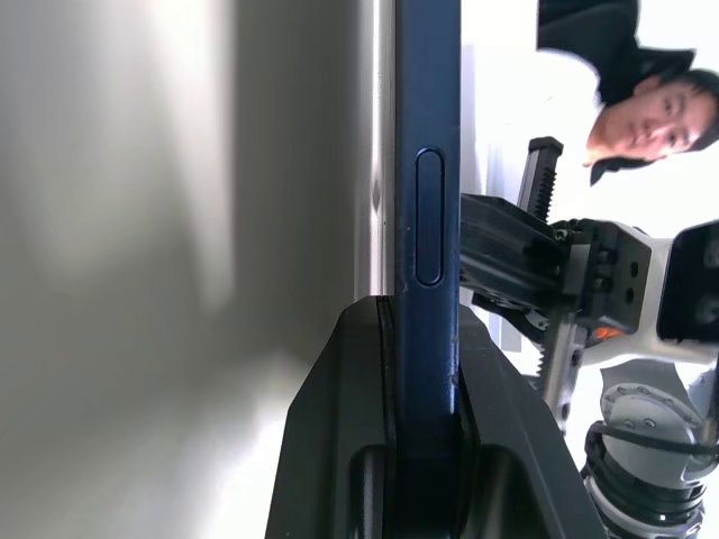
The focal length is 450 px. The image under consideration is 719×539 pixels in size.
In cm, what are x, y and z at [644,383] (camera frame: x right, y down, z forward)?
(13.8, 5.5, 21.0)

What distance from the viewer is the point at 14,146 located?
0.203 feet

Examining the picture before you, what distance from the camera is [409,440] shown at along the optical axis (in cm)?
6.1

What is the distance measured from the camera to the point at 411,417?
2.41 inches

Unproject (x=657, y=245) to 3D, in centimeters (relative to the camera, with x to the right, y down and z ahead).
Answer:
(11.0, -0.9, 15.9)

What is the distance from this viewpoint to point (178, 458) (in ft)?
0.272

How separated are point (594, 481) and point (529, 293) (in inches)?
7.83

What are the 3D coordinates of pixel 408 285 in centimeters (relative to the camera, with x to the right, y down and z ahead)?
(0.7, 0.2, 6.1)

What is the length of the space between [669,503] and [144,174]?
33.4 cm

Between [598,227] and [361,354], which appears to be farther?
[598,227]

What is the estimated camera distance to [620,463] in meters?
0.264

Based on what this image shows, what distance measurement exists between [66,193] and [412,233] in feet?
0.177

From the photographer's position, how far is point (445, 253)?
62 millimetres

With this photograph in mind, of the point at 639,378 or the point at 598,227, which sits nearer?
the point at 598,227

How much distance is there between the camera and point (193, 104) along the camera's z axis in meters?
0.085

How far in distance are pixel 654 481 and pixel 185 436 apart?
29.0cm

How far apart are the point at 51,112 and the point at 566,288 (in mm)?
153

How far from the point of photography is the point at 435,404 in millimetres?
61

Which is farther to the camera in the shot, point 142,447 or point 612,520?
point 612,520

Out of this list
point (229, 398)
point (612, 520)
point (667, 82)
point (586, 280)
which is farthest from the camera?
point (667, 82)

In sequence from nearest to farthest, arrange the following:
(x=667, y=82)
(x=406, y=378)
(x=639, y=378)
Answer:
(x=406, y=378) → (x=639, y=378) → (x=667, y=82)

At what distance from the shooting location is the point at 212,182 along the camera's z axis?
8.8cm

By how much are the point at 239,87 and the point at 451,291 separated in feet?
0.217
